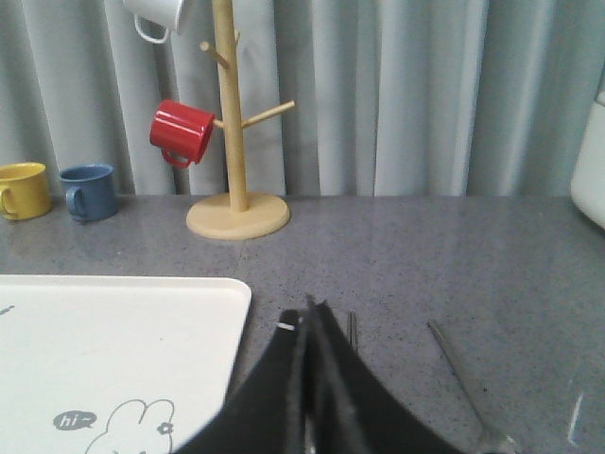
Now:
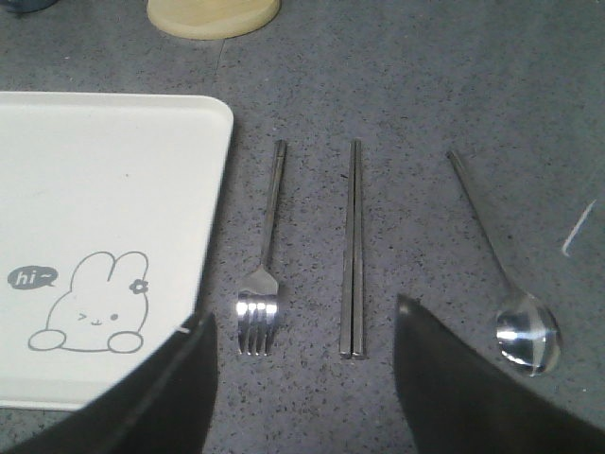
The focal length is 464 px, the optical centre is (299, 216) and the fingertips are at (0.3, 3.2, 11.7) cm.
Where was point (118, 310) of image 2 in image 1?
[146, 448]
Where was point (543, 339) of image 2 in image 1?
out of view
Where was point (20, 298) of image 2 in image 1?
[62, 437]
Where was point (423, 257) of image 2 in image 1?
[412, 406]
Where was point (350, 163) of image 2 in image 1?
[347, 329]
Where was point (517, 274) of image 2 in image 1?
[493, 420]
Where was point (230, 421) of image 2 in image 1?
out of view
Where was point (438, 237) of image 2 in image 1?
[423, 390]
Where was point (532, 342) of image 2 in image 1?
out of view
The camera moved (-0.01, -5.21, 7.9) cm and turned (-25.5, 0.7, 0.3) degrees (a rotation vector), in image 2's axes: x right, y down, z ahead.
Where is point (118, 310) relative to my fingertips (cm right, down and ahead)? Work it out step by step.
Same point in image 1: (146, 448)
Lens distortion: small
Corrected for the turn = (146, 448) rotated by (25.5, -0.7, -0.3) degrees = (157, 226)
Disparity in y = 226 - 310 = -84 px
Pixels from centre = 226 - 216 = 10 px
Depth = (focal length × move down - pixels from centre × move ahead) / disparity = (464 × (-5.21) - 10 × 7.9) / (-84) = (-2417.44 - 79) / (-84) = -2496.44 / (-84) = 29.7 cm
Right of the camera = (x - centre x) × depth / focal length = (118 - 299) × 29.7 / 464 = -11.6 cm
Down from the camera = (y - centre y) × depth / focal length = (310 - 216) × 29.7 / 464 = 6.0 cm
Offset = (right, down, depth) - fingertips = (-11.6, 6.0, 29.7) - (0.3, 3.2, 11.7) = (-11.9, 2.8, 18.0) cm
Is that point where the fingertips would close? no
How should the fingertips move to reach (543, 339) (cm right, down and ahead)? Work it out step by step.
Same point in image 1: out of view, so can't triangulate
Depth by eye ≈ 27.2 cm
Right of the camera ≈ 14.1 cm
Down from the camera ≈ 7.1 cm
Offset = (right, down, depth) - fingertips = (14.1, 7.1, 27.2) - (0.3, 3.2, 11.7) = (13.8, 3.9, 15.5) cm
Is that point where the fingertips would close? no
